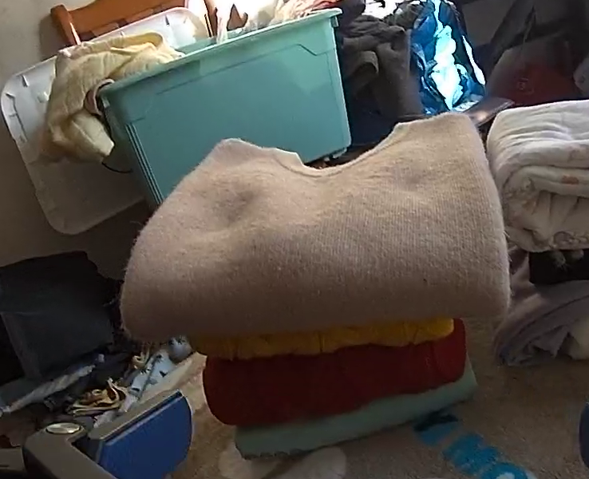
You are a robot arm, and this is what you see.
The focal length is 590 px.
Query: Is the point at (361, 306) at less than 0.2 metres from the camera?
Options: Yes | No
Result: No
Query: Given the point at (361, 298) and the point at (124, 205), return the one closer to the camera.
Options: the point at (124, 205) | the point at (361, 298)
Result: the point at (361, 298)
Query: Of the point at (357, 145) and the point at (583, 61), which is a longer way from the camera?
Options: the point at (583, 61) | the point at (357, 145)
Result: the point at (583, 61)
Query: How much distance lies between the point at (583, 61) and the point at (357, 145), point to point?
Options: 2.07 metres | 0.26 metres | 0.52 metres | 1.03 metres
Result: 1.03 metres
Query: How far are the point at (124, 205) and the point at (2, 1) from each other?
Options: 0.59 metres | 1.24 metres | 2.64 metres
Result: 0.59 metres
